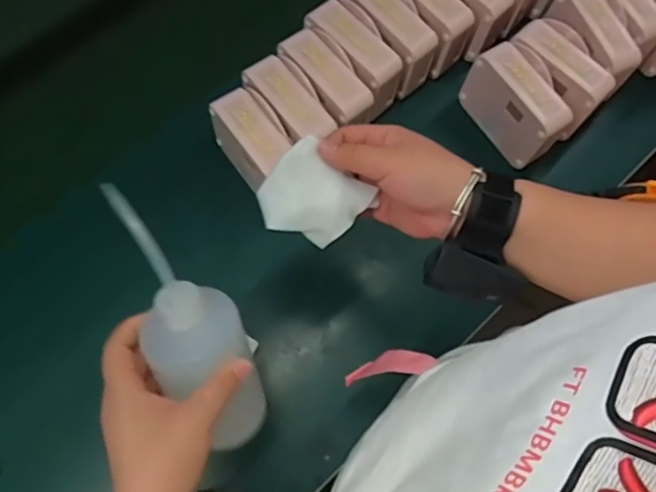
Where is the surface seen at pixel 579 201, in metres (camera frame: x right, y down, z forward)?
(0.182, -0.032, 0.410)

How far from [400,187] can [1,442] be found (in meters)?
0.519

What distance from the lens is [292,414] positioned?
612 mm

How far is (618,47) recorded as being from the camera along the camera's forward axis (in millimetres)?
652

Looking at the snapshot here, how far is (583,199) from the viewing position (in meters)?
0.410

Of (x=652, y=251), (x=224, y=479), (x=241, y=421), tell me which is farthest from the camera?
(x=224, y=479)

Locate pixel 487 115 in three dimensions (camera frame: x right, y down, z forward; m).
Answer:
(0.195, -0.161, 0.697)

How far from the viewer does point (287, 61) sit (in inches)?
24.94

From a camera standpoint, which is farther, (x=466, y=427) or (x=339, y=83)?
(x=339, y=83)

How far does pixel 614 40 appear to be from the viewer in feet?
2.143

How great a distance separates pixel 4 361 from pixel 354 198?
1.563ft

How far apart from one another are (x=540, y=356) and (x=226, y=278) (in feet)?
1.716

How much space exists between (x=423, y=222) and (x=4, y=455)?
51.8 cm

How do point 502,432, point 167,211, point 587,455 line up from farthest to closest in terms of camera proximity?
point 167,211, point 502,432, point 587,455

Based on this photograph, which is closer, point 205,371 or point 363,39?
point 205,371

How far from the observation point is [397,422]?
14.81 inches

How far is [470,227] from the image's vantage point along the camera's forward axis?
1.375 feet

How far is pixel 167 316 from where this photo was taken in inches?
15.97

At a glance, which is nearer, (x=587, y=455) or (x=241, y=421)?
(x=587, y=455)

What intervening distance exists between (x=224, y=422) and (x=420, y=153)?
29.0 centimetres

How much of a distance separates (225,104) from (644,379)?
500 mm

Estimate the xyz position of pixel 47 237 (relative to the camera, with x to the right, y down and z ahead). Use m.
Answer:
(-0.349, -0.010, 0.704)

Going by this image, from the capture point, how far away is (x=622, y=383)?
220mm
